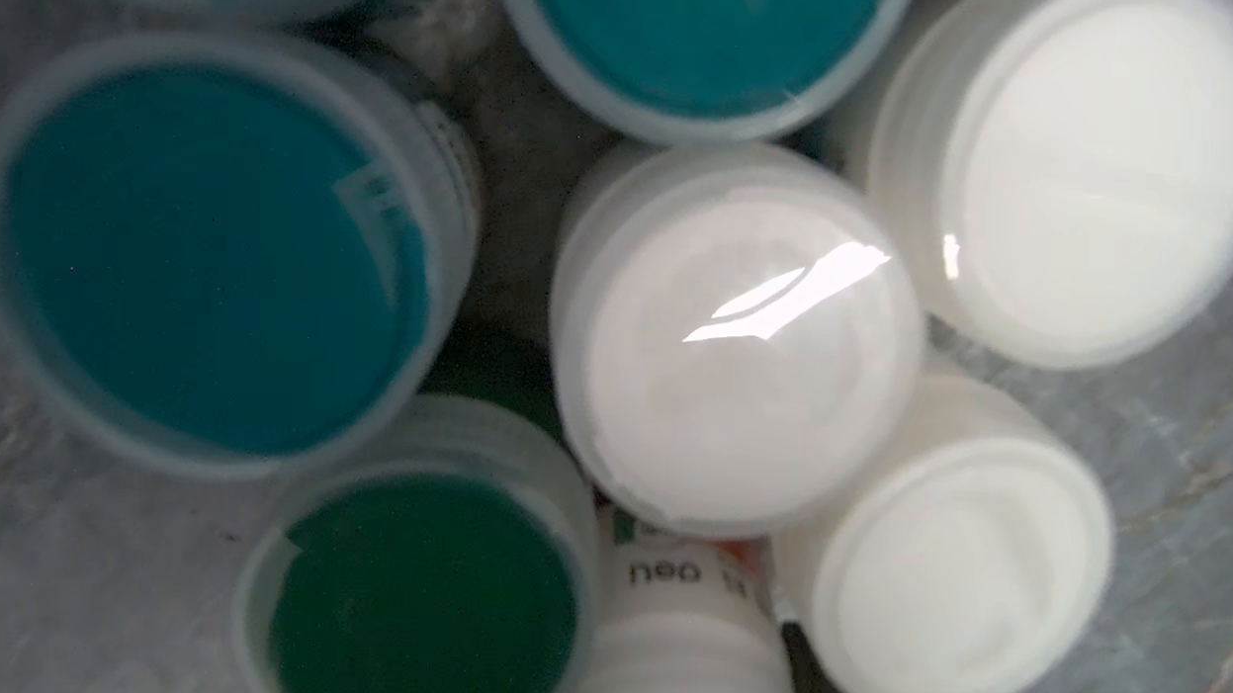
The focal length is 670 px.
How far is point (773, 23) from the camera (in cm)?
5.1
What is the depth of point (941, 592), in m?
0.067
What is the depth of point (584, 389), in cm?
5.8
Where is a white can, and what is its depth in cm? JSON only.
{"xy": [735, 317], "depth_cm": 5.7}
